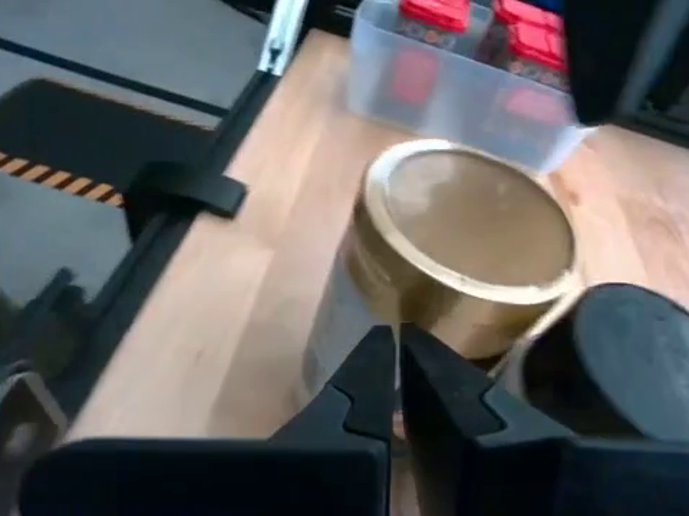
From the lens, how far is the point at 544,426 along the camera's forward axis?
0.06 meters

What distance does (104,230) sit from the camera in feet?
4.13

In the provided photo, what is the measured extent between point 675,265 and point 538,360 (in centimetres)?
28.1

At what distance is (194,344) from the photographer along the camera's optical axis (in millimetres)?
197

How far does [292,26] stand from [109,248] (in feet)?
3.42

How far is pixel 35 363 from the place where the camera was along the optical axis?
149mm

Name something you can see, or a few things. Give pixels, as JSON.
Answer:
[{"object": "clear bin", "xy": [431, 89]}]

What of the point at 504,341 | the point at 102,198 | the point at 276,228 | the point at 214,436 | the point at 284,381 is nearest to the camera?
the point at 504,341

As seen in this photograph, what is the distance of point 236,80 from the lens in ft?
6.36

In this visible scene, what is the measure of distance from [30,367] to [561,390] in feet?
0.46

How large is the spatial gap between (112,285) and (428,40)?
245 mm

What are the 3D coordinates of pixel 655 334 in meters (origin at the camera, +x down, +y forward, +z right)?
(0.017, 0.103, 0.070)

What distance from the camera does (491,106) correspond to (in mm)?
323

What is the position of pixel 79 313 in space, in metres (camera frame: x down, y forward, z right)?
(0.021, 0.178, -0.101)

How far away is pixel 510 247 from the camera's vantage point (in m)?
0.13

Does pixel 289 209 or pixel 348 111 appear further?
pixel 348 111

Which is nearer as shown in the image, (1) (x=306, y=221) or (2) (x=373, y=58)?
(1) (x=306, y=221)

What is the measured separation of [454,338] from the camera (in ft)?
0.37
